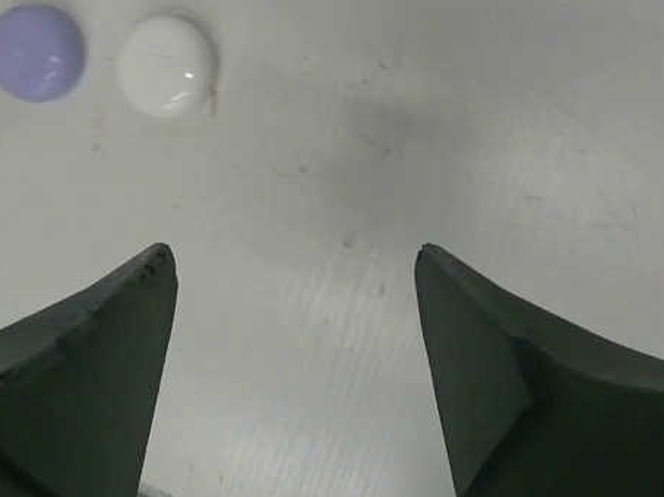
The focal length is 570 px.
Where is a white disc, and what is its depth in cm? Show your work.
Position in the image: (168, 56)
Endpoints: (166, 15), (166, 116)
Apparent size = 116 - 15 = 101 px
Physical size ≈ 4.8 cm
Depth = focal length × physical size / apparent size = 570 × 4.8 / 101 = 27.1 cm
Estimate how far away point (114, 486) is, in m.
0.10
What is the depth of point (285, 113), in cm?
28.1
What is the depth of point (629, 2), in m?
0.24
